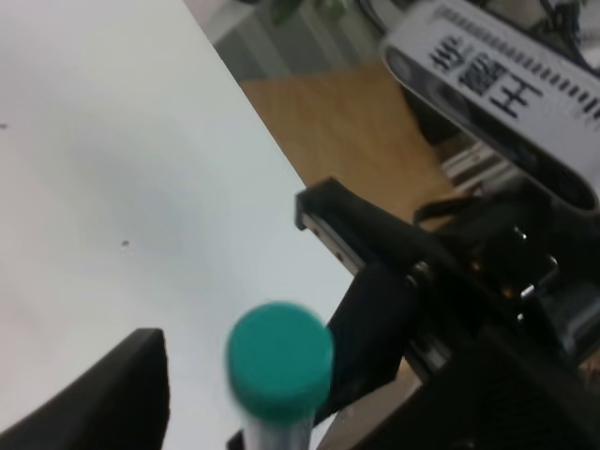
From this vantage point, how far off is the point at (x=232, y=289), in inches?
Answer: 20.4 in
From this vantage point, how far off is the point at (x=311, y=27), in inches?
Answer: 112.4 in
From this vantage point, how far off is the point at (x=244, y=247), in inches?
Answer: 21.9 in
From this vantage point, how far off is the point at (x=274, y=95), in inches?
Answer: 87.5 in
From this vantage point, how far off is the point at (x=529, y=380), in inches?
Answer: 3.8 in
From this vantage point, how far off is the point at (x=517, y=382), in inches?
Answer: 4.0 in
